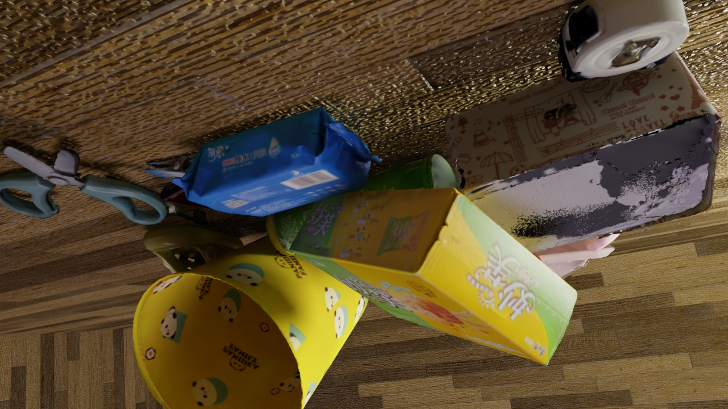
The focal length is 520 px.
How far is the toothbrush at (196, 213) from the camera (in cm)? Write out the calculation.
Edges: (106, 176), (207, 223)
Physical size parallel to the image plane ≈ 12.2 cm
Size in the image = √((207 - 106)² + (223 - 176)²) = 111 px
Depth = focal length · physical size / size in the image = 520 · 12.2 / 111 = 57.2 cm
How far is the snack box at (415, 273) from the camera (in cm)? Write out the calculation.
Edges: (315, 203), (570, 317)
Physical size parallel to the image plane ≈ 24.7 cm
Size in the image = √((570 - 315)² + (317 - 203)²) = 279 px
Depth = focal length · physical size / size in the image = 520 · 24.7 / 279 = 46.0 cm
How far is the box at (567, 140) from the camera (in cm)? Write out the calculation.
Edges: (458, 186), (721, 125)
Physical size parallel to the image plane ≈ 24.3 cm
Size in the image = √((721 - 458)² + (186 - 125)²) = 270 px
Depth = focal length · physical size / size in the image = 520 · 24.3 / 270 = 46.8 cm
